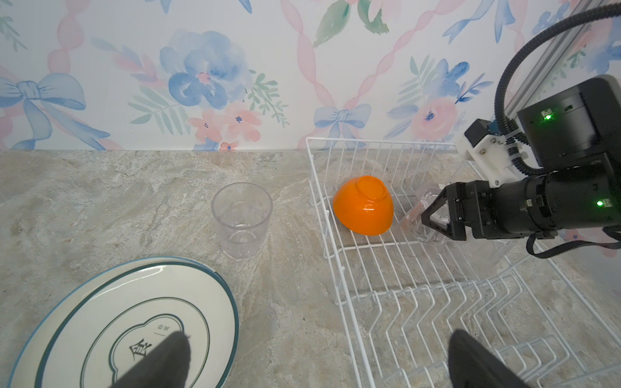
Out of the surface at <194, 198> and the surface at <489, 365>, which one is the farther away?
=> The surface at <194, 198> is the farther one.
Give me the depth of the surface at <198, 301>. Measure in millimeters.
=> The camera is 339 mm from the surface at <198, 301>.
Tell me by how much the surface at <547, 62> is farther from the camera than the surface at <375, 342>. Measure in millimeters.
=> Just about 273 mm.
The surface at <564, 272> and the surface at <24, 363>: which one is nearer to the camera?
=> Pretty sure it's the surface at <24, 363>.
